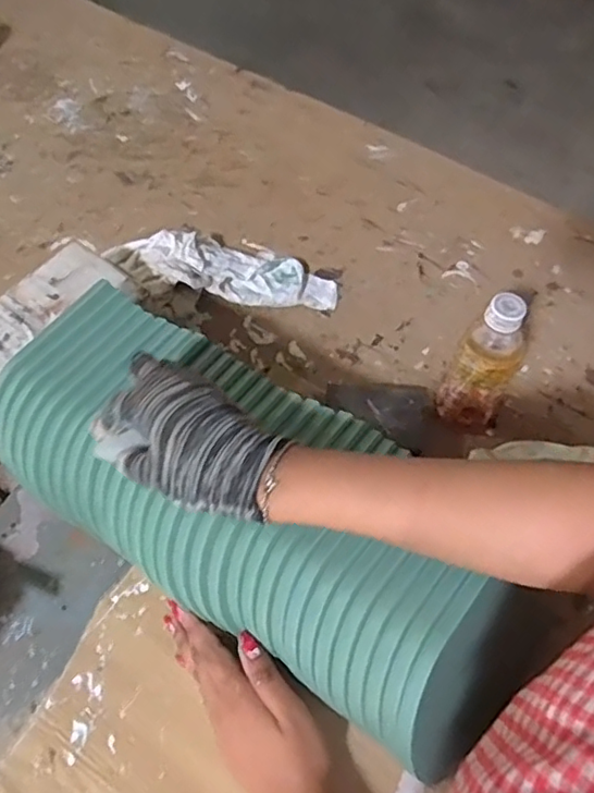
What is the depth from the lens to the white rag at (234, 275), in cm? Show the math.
Edge pixels: (116, 247), (337, 307)
Physical size across the view ≈ 26.0 cm
Size in the image = √((337 - 116)² + (307 - 247)²) = 229 px
Focal length ≈ 630 px
Depth = focal length × physical size / size in the image = 630 × 26.0 / 229 = 71.5 cm
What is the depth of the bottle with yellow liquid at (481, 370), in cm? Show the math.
Edge pixels: (518, 294), (456, 424)
Physical size across the view ≈ 13.4 cm
Size in the image = √((518 - 456)² + (424 - 294)²) = 144 px
Depth = focal length × physical size / size in the image = 630 × 13.4 / 144 = 58.6 cm
